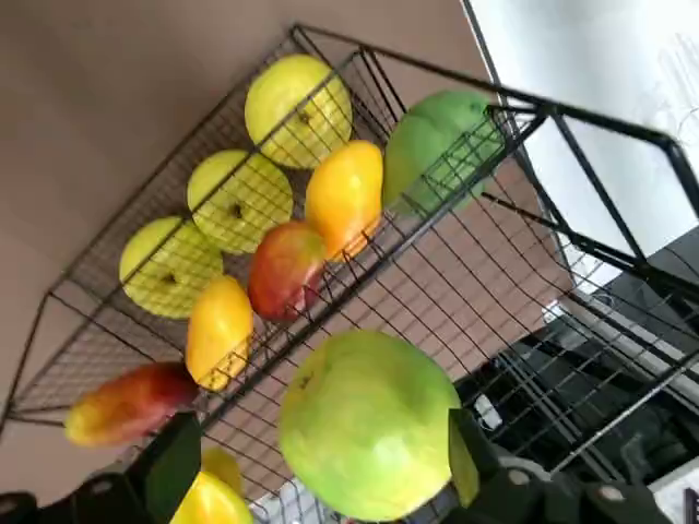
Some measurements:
Along where the gripper points, the separation between its tips and the green apple at (x=366, y=423) is 18 millimeters.
To point straight at the green apple at (x=366, y=423), the robot's hand shifts in its camera picture down.
Compared with the jaws, the green apple at (x=366, y=423) is off to the right.
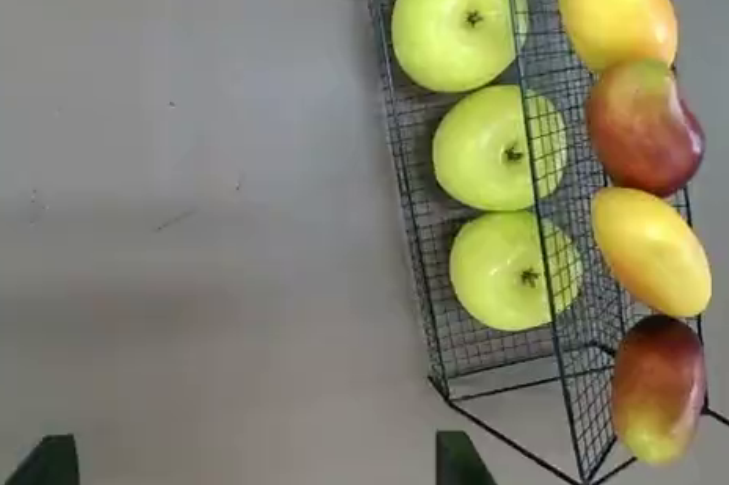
Along where the gripper points, the separation between its tips and the apples at (x=498, y=148) is 363 millimeters.
To point straight at the apples at (x=498, y=148), the robot's hand shifts in its camera picture up.
Compared with the jaws, the apples at (x=498, y=148) is off to the right.
